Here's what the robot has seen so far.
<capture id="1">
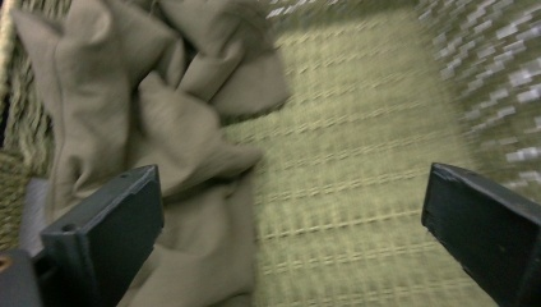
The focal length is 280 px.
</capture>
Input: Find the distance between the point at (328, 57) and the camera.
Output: 23.3 cm, roughly.
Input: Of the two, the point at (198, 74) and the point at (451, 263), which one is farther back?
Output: The point at (198, 74) is deeper.
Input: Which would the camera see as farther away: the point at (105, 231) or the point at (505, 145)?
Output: Looks like the point at (505, 145).
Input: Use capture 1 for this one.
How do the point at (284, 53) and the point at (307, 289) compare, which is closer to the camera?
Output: It's the point at (307, 289).
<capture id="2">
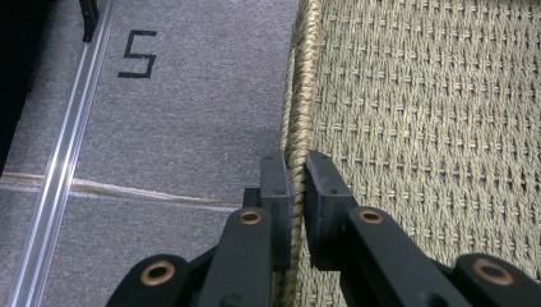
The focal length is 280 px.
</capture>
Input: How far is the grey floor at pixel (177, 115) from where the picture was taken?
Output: Its depth is about 93.1 cm.
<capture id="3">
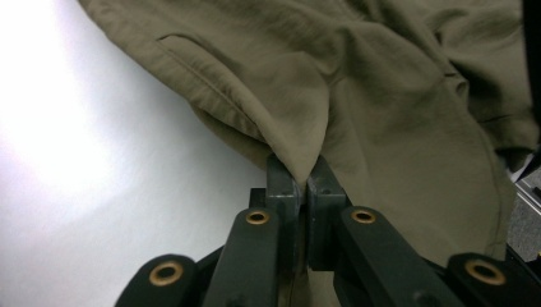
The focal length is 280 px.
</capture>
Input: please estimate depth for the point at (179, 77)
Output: 14.1 cm from the camera.
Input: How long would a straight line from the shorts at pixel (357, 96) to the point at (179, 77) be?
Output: Straight line: 14.6 cm.
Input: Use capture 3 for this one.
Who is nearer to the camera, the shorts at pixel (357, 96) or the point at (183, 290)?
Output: The point at (183, 290) is closer.
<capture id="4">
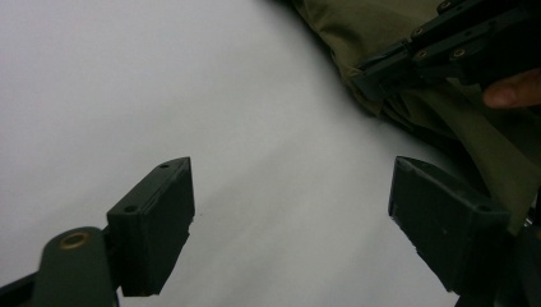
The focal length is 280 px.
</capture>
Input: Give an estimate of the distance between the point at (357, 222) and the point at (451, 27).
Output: They're about 13.7 cm apart.
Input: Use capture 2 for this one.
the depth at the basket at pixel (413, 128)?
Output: 21.0 cm or so.
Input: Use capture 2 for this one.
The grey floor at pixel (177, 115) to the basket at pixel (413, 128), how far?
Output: Just about 84.2 cm.
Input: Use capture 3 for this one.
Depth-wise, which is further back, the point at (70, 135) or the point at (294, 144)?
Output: The point at (70, 135) sits farther back.
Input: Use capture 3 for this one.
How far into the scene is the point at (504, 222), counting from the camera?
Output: Approximately 20.7 cm.
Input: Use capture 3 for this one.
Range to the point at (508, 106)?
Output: Close to 21.7 cm.
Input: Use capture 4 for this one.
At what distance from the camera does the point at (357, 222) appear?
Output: The camera is 18.8 cm from the point at (357, 222).
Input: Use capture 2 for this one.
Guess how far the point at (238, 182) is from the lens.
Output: Depth: 86.8 cm.
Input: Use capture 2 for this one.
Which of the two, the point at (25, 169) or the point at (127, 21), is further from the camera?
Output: The point at (127, 21), it's more distant.
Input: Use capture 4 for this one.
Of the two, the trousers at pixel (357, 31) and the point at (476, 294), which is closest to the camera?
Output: I'd say the point at (476, 294).
